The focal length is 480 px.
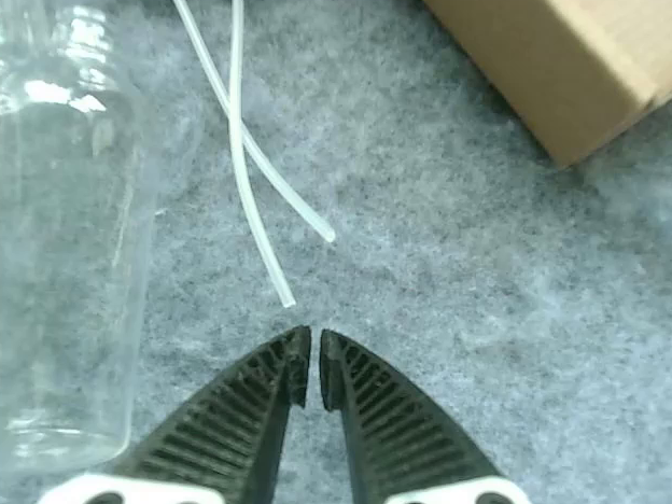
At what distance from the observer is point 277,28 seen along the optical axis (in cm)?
15.0

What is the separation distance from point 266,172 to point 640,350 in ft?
0.379

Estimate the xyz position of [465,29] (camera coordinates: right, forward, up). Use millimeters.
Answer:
(36, 134, 62)

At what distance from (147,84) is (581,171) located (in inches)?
5.15

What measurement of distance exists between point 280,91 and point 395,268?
0.209 feet

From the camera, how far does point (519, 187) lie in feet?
0.456

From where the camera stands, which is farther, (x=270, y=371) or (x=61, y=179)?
(x=61, y=179)

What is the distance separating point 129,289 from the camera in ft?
0.460

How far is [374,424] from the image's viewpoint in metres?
0.093

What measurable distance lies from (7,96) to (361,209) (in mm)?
103

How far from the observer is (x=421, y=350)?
13.4 cm

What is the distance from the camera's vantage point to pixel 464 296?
0.135m

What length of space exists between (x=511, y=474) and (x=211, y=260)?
100 millimetres

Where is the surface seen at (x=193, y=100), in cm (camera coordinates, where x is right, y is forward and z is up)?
(-4.3, 14.8, 4.5)

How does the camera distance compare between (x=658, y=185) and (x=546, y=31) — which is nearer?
(x=546, y=31)

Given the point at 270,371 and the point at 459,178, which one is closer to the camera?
the point at 270,371

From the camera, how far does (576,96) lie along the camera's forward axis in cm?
11.1

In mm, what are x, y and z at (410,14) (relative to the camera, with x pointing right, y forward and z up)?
(23, 148, 73)

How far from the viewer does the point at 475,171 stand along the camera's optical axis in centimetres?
14.0

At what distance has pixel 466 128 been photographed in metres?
0.142

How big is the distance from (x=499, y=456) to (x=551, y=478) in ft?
0.048
